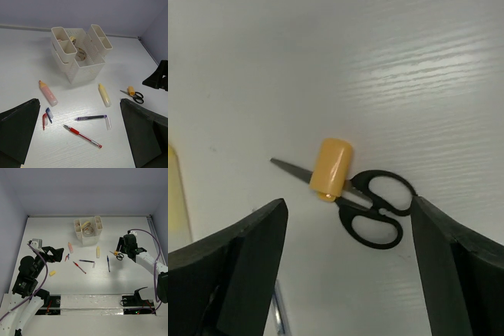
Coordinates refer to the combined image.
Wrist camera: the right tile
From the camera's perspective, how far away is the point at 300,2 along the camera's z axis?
23.1 cm

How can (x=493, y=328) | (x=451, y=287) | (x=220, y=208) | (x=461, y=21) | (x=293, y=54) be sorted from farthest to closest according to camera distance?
(x=220, y=208) > (x=293, y=54) > (x=461, y=21) > (x=451, y=287) > (x=493, y=328)

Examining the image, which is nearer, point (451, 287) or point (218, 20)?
point (451, 287)

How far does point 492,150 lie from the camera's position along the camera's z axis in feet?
0.69

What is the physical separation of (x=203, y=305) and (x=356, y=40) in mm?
202

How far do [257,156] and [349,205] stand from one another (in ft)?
0.27

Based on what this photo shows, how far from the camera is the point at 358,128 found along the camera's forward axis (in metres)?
0.23

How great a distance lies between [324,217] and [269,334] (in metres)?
0.11

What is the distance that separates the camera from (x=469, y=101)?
0.689 ft

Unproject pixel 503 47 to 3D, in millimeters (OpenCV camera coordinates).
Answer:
(118, -85, 203)

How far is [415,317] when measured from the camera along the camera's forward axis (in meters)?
0.23

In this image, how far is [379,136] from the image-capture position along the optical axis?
0.738 ft

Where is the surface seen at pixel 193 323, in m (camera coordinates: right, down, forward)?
(-0.033, 0.036, 0.072)

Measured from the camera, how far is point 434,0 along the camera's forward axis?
210mm

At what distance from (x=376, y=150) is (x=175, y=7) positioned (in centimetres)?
20.1

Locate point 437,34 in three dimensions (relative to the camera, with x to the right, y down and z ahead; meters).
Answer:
(0.073, -0.096, 0.212)

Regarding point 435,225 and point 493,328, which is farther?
point 435,225

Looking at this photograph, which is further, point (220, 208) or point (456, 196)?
point (220, 208)

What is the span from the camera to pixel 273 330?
253 mm

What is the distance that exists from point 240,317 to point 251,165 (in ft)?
0.53

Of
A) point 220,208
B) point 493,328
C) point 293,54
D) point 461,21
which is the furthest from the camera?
point 220,208

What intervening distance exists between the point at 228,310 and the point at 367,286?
0.16m

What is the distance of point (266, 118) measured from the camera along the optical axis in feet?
0.80
